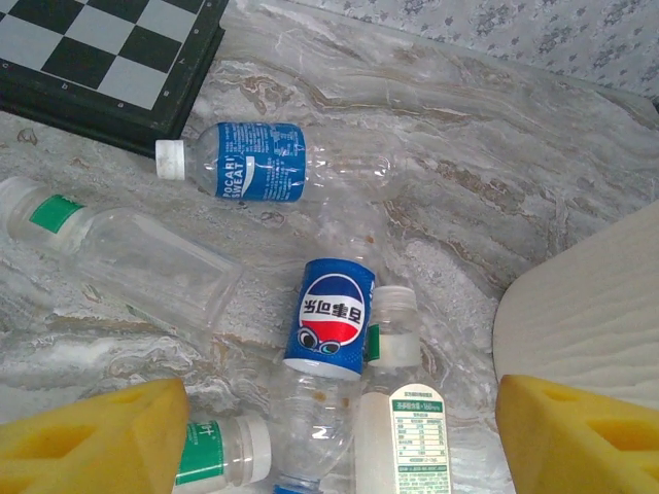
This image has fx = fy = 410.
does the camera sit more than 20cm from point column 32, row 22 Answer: yes
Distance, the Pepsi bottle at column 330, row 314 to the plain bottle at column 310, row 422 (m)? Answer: 0.074m
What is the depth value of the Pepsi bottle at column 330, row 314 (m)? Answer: 0.281m
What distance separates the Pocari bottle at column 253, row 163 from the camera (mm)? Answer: 308mm
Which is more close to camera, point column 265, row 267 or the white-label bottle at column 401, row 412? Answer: the white-label bottle at column 401, row 412
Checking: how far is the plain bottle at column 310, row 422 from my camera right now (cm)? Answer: 27.4cm
